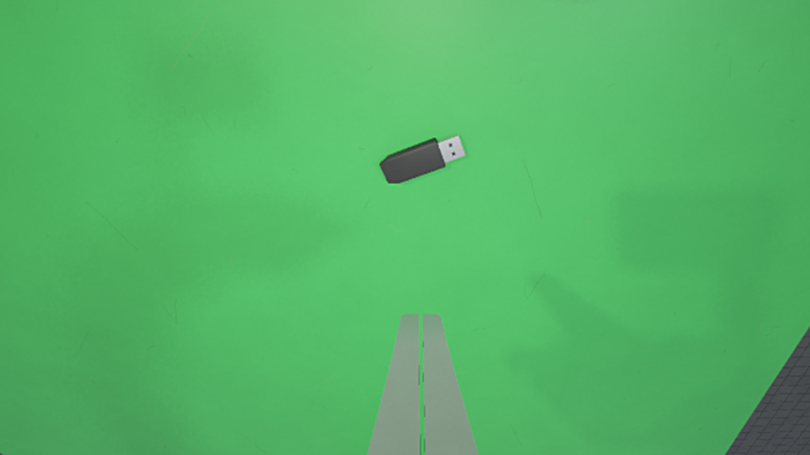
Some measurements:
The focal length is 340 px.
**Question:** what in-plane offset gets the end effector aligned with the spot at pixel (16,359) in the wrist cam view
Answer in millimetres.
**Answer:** left 351 and down 187

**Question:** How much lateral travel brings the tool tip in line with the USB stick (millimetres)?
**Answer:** right 2

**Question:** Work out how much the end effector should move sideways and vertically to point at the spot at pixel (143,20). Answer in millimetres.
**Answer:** left 133 and up 72

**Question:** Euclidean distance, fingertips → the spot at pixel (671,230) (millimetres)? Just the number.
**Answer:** 199

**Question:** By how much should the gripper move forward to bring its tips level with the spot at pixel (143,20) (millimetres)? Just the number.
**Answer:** 118

